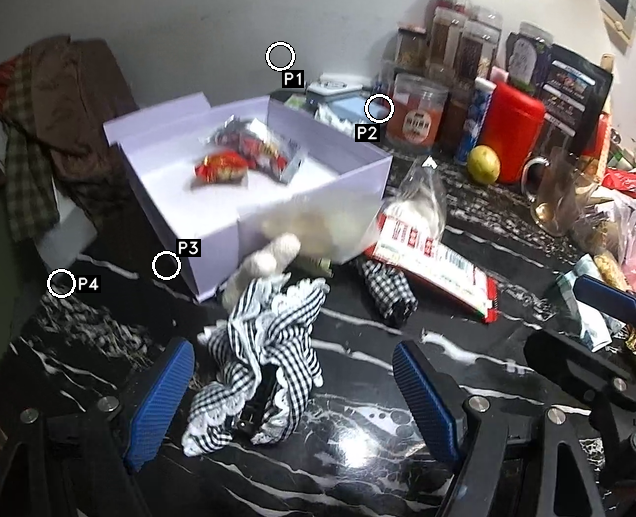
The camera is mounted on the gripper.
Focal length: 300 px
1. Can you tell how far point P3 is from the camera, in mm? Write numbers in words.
Two hundred thirty-nine millimetres
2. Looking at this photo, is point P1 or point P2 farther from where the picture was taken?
Point P1
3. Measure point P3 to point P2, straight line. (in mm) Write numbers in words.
Four hundred thirty-two millimetres
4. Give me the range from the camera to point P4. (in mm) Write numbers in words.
Two hundred seven millimetres
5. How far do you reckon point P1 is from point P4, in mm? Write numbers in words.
Six hundred thirty-three millimetres
